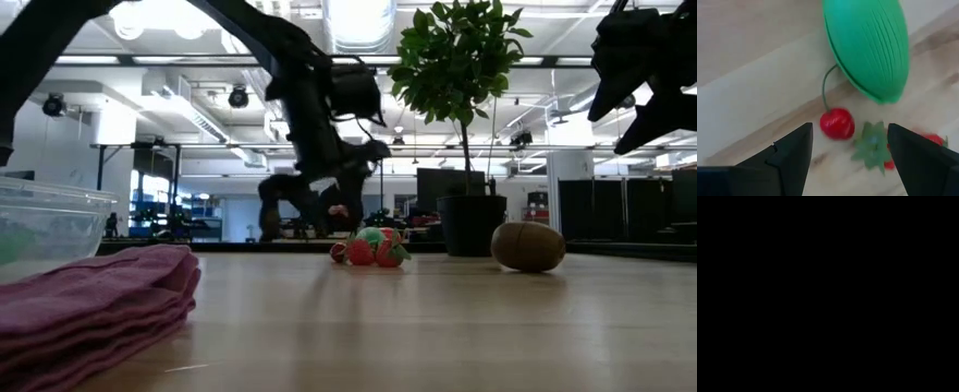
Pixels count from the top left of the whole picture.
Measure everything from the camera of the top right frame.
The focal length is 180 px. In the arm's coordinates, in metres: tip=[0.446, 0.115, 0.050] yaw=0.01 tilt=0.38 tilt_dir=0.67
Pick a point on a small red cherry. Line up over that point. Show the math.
Small red cherry: at (837, 123)
Where the gripper would land: (842, 124)
Offset right in the picture ≈ -0.003 m
Offset up in the picture ≈ 0.000 m
Picture right, in the arm's axes = (cos(yaw), sin(yaw)) = (cos(0.01), sin(0.01)) = (1.000, 0.010)
Picture up, in the arm's axes = (-sin(yaw), cos(yaw)) = (-0.010, 1.000)
Move = offset right × picture right + offset up × picture up = -0.003 × (1.000, 0.010) + 0.000 × (-0.010, 1.000) = (-0.003, 0.000) m
New position = tip + move = (0.446, 0.115) + (-0.003, 0.000) = (0.443, 0.115) m
Distance to move = √((-0.003)² + 0.000²) = 0.003 m
Lined up before the move (within 0.02 m)? 0.003 < 0.02, so yes
